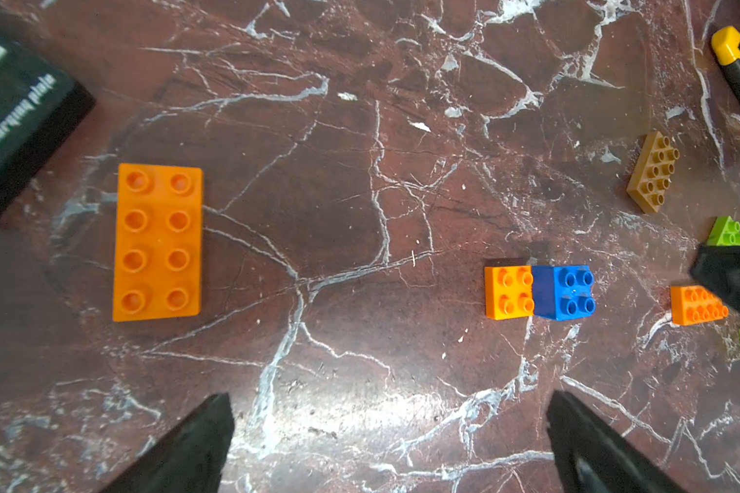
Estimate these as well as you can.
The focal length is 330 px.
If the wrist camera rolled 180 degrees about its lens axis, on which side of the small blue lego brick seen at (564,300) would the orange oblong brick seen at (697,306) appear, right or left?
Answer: Left.
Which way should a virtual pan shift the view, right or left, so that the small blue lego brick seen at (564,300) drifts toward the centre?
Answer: Right.
